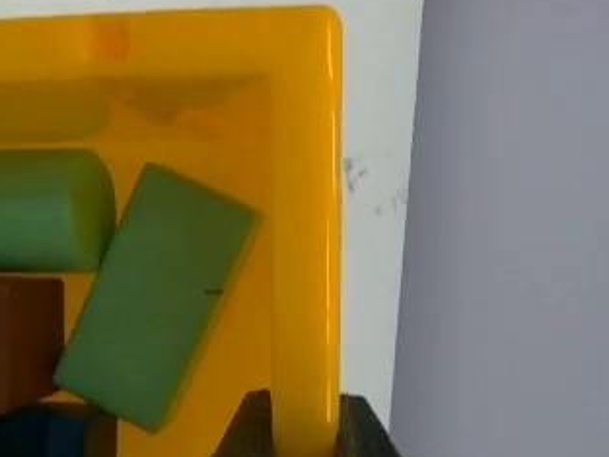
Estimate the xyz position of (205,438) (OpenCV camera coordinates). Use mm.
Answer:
(-24, 51, 183)

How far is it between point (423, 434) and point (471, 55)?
31.3 cm

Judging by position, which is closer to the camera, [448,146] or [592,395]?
[592,395]

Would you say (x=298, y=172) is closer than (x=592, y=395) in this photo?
Yes

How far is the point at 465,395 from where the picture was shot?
1.855 feet

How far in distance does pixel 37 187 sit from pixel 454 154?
508 mm

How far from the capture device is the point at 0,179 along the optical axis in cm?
15.4

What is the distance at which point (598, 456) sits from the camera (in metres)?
0.512

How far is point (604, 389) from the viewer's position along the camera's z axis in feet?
1.709

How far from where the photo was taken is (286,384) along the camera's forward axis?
0.112 metres

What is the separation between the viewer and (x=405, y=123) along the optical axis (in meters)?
0.570

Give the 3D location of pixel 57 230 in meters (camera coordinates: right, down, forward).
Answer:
(-0.049, 0.001, 0.153)

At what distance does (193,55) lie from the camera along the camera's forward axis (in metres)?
0.117

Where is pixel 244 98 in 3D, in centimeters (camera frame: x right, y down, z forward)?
(-1.0, -2.2, 13.4)

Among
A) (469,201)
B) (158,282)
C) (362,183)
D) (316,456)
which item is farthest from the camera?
(469,201)

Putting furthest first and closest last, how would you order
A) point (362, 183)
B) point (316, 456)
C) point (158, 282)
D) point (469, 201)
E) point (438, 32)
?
point (438, 32) → point (469, 201) → point (362, 183) → point (158, 282) → point (316, 456)

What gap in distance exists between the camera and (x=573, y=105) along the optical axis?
58.9 centimetres

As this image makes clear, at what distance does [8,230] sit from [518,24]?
558mm

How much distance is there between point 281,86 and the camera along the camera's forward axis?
116mm

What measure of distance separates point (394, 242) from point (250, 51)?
43.8 cm

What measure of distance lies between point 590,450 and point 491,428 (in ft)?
0.232

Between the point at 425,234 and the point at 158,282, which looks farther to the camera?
the point at 425,234
